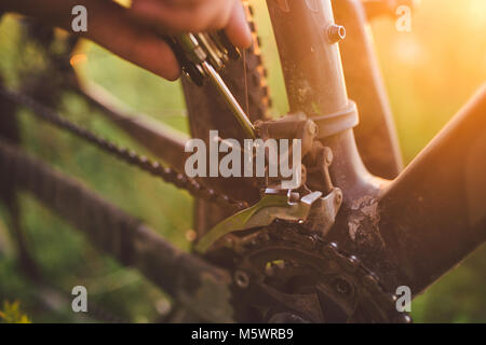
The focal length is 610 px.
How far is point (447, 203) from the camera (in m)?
0.343
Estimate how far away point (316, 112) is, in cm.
36.4
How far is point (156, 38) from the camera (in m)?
0.332
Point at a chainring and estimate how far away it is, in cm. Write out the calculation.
Location: (300, 278)
Endpoints: (210, 252), (410, 319)
Size in pixels = √((410 − 210)² + (319 − 252)²) = 211 px
Real size ≈ 12.8 cm
Depth = focal length × real size ÷ size in pixels = 610 × 12.8 ÷ 211 = 37.0 cm
